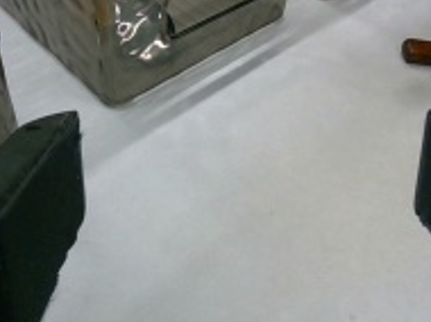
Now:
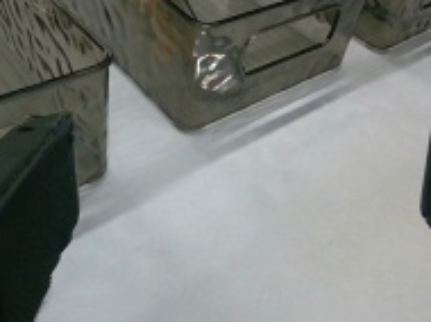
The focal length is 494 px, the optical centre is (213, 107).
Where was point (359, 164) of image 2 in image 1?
[303, 123]
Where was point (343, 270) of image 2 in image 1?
[285, 242]
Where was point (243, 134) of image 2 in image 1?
[177, 103]
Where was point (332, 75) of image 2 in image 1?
[273, 29]
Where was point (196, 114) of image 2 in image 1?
[122, 86]
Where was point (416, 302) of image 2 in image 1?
[363, 267]
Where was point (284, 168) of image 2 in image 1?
[222, 136]
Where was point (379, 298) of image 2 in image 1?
[324, 267]
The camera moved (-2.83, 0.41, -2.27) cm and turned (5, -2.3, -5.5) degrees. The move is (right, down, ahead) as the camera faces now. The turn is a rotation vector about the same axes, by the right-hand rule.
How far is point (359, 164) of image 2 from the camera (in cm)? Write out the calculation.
In image 1: (303, 123)
Lens distortion: small
With the camera's turn undone = (303, 123) rotated by (-5, 2.3, 5.5) degrees = (320, 176)
Parallax in x = 320 - 359 = -39 px
Pixels from centre = 320 - 213 = 107 px
Depth = (focal length × move right - pixels from centre × move ahead) / parallax = (494 × (-2.83) - 107 × (-2.27)) / (-39) = (-1398.02 - (-242.89)) / (-39) = -1155.13 / (-39) = 29.6 cm
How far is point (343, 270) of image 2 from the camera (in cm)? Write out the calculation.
In image 1: (285, 242)
Lens distortion: small
With the camera's turn undone = (285, 242) rotated by (-5, 2.3, 5.5) degrees = (292, 298)
Parallax in x = 292 - 343 = -51 px
Pixels from centre = 292 - 213 = 79 px
Depth = (focal length × move right - pixels from centre × move ahead) / parallax = (494 × (-2.83) - 79 × (-2.27)) / (-51) = (-1398.02 - (-179.33)) / (-51) = -1218.69 / (-51) = 23.9 cm
